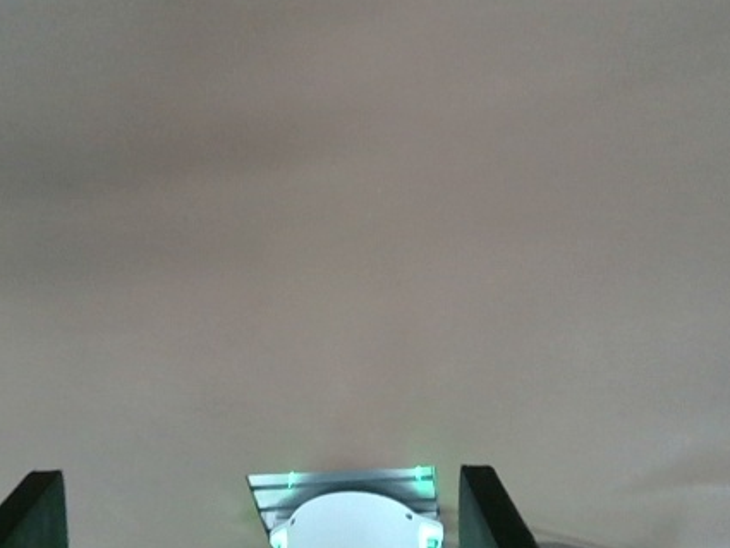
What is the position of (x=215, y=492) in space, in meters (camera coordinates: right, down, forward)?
(-0.160, 0.231, 0.711)

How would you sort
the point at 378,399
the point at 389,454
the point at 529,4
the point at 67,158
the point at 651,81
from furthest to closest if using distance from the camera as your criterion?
the point at 389,454
the point at 378,399
the point at 67,158
the point at 651,81
the point at 529,4

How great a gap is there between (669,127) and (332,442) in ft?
1.329

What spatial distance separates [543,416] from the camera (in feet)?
2.086

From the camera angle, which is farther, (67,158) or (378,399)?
(378,399)

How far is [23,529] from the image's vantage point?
12.6 centimetres

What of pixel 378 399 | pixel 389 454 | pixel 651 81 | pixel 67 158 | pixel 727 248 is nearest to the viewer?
pixel 651 81

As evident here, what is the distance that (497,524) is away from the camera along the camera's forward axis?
0.420ft

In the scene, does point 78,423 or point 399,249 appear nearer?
point 399,249

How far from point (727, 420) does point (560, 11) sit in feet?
1.374

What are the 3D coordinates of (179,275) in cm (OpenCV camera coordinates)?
(-15.4, 0.1, 54.1)

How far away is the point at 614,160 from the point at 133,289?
0.389m

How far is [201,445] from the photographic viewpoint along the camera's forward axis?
26.22 inches

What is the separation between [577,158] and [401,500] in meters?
0.409

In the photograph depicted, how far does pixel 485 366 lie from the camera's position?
1.962 ft

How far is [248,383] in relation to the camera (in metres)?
0.614

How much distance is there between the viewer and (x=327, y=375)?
0.607 m

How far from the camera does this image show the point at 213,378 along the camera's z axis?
2.002 ft

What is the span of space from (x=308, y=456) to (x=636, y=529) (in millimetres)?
354

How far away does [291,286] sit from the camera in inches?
21.55

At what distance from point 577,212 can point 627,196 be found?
3.6cm

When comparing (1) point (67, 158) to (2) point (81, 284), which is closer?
(1) point (67, 158)

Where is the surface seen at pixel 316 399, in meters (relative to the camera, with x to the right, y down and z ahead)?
(-0.046, 0.116, 0.625)
